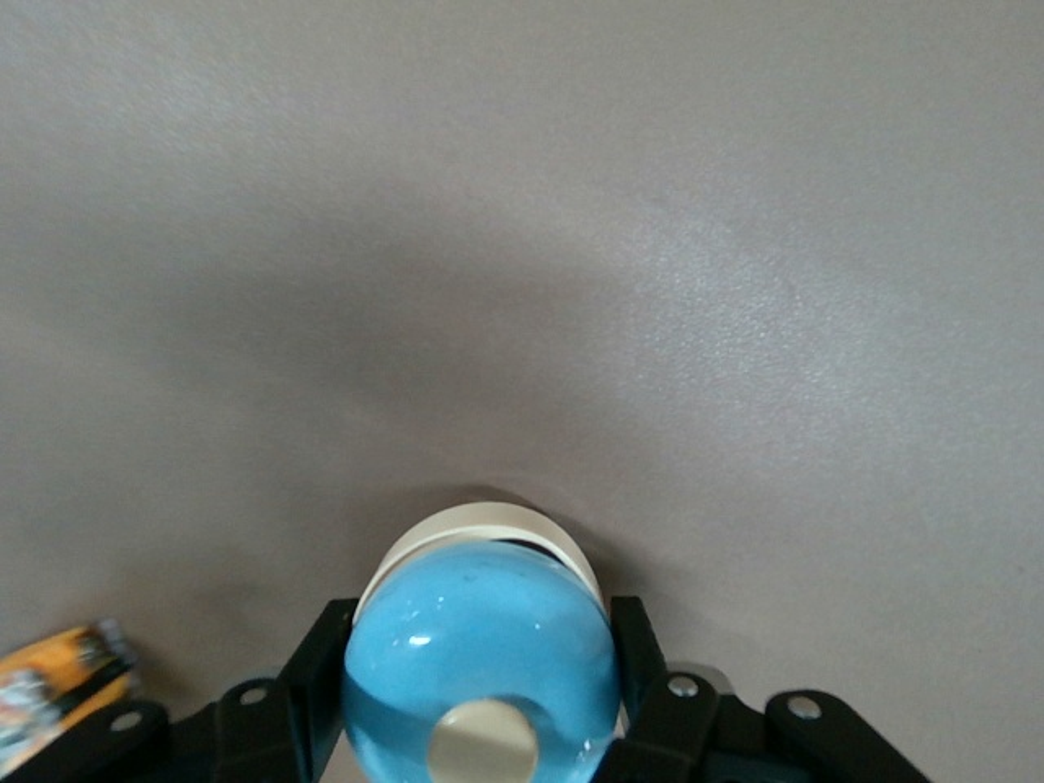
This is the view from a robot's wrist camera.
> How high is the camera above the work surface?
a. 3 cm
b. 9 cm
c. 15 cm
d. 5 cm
c. 15 cm
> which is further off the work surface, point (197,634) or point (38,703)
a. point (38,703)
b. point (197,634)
a. point (38,703)
